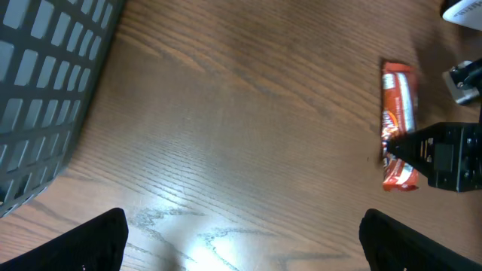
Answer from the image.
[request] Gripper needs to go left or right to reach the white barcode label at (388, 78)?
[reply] Right.
